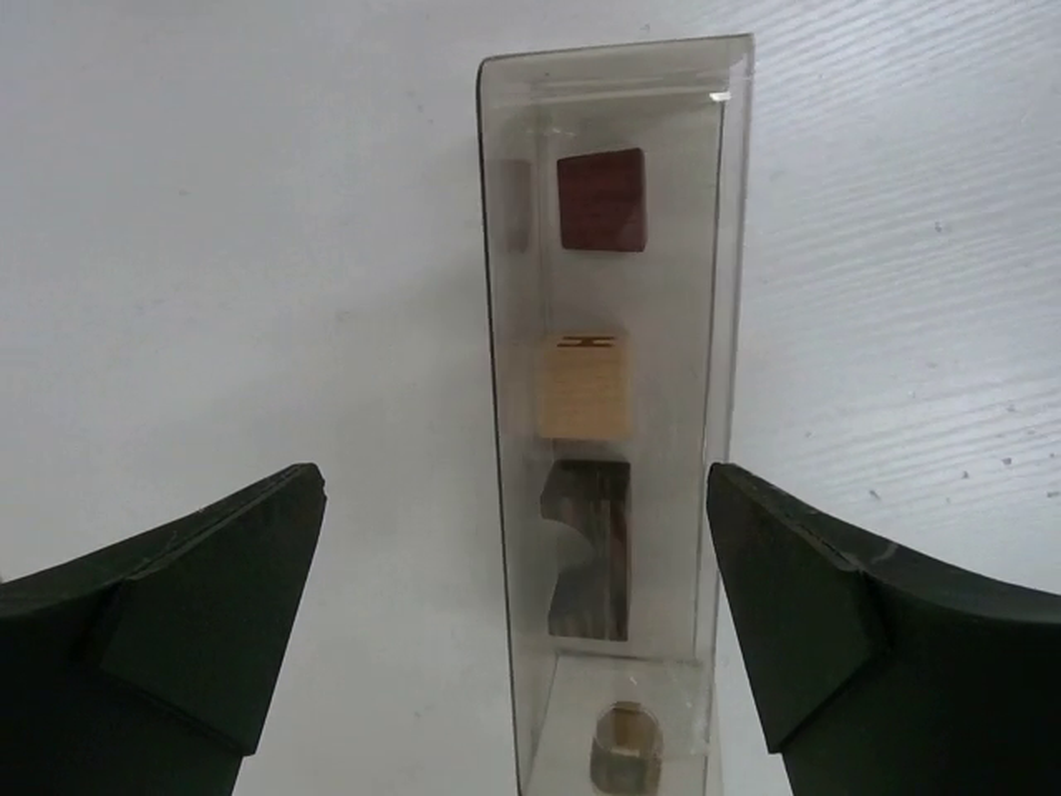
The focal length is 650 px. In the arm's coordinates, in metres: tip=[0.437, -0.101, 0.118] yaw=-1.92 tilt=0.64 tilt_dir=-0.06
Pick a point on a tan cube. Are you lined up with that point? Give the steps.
Tan cube: at (584, 380)
Going straight down, the gripper lands at: (565, 393)
Offset right in the picture ≈ 0.006 m
Offset up in the picture ≈ 0.004 m
Picture right, in the arm's axes = (cos(yaw), sin(yaw)) = (cos(-1.92), sin(-1.92)) = (-0.342, -0.940)
Picture up, in the arm's axes = (-sin(yaw), cos(yaw)) = (0.940, -0.342)
Move = offset right × picture right + offset up × picture up = 0.006 × (-0.342, -0.940) + 0.004 × (0.940, -0.342) = (0.002, -0.007) m
Goal = tip + move = (0.437, -0.101) + (0.002, -0.007) = (0.439, -0.108) m
Length of the move = √(0.002² + (-0.007)²) = 0.007 m
Lined up (within 0.02 m)? 0.007 < 0.02, so yes
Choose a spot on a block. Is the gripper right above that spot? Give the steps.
Block: at (602, 183)
Going straight down, the gripper lands at: (565, 393)
Offset right in the picture ≈ 0.010 m
Offset up in the picture ≈ 0.069 m
Picture right, in the arm's axes = (cos(yaw), sin(yaw)) = (cos(-1.92), sin(-1.92)) = (-0.342, -0.940)
Picture up, in the arm's axes = (-sin(yaw), cos(yaw)) = (0.940, -0.342)
Move = offset right × picture right + offset up × picture up = 0.010 × (-0.342, -0.940) + 0.069 × (0.940, -0.342) = (0.061, -0.033) m
Goal = tip + move = (0.437, -0.101) + (0.061, -0.033) = (0.498, -0.134) m
Length of the move = √(0.061² + (-0.033)²) = 0.069 m
Lined up (within 0.02 m)? 0.069 ≥ 0.02, so no
